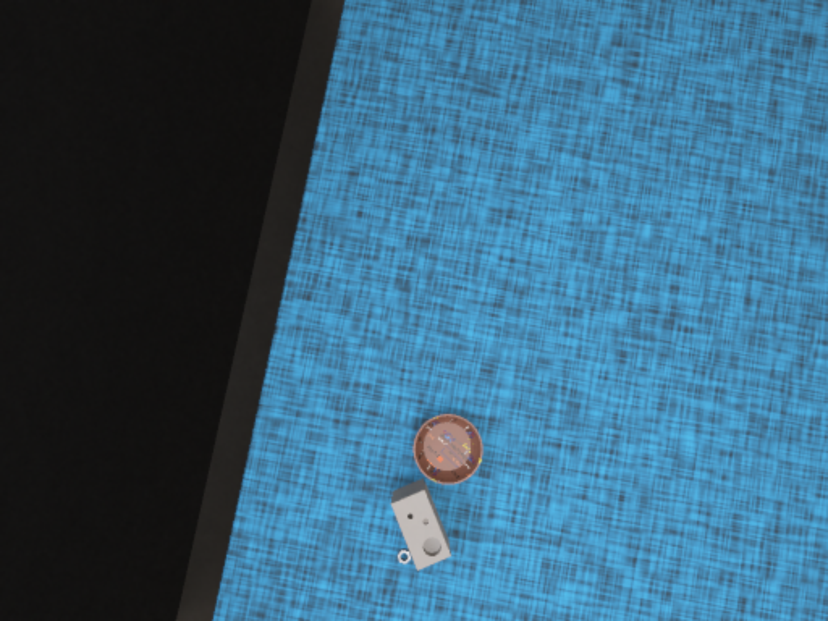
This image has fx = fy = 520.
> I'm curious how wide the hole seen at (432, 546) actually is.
2 centimeters
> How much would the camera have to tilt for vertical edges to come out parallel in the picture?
86 deg
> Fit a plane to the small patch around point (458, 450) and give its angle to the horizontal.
0 deg
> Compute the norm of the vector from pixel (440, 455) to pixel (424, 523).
7 centimeters
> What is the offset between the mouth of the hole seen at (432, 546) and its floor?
1 centimeter
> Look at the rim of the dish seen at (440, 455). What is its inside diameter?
7 centimeters
